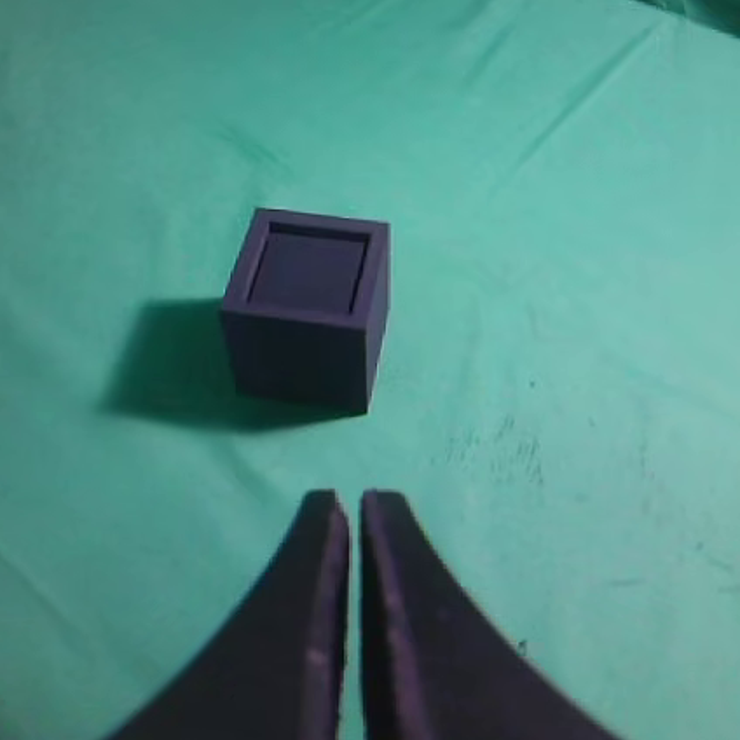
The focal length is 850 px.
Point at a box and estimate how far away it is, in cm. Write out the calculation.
Location: (309, 308)
Edge pixels: (289, 400), (320, 216)
Span in pixels = sqrt((320 - 289)**2 + (400 - 216)**2) = 187 px
Actual span ~ 11.1 cm
Depth = focal length * actual span / span in pixels = 850 * 11.1 / 187 = 50.5 cm
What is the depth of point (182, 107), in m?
0.716
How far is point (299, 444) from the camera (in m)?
0.500
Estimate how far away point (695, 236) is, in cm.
60.1
